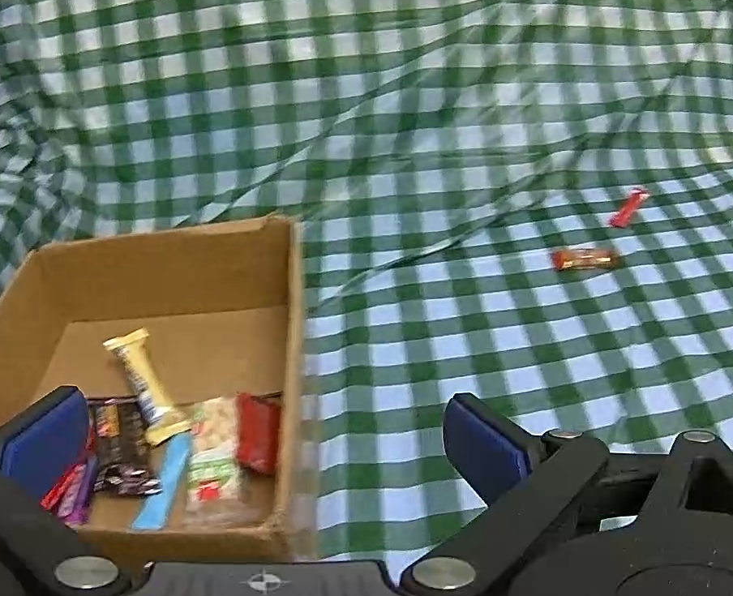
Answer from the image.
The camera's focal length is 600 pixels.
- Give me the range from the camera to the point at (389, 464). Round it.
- About 48 cm from the camera.
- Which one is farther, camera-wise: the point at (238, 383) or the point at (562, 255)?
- It's the point at (562, 255).
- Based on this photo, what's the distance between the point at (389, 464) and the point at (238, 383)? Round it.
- ~16 cm
